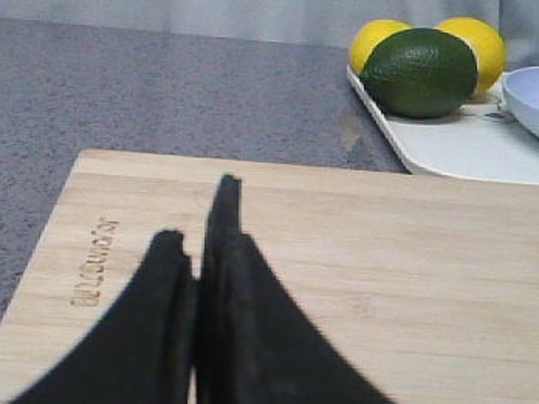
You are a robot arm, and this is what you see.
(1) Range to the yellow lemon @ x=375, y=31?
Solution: I'd estimate 621 millimeters.
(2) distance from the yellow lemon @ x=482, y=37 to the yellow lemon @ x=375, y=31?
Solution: My estimate is 83 millimeters.
